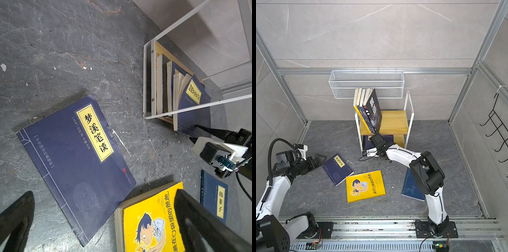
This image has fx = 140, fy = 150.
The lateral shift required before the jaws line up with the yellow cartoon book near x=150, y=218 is 9.4 cm right.
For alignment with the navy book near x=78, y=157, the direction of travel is left.
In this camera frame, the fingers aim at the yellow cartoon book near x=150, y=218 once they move down.
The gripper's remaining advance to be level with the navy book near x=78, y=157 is 11.8 cm.
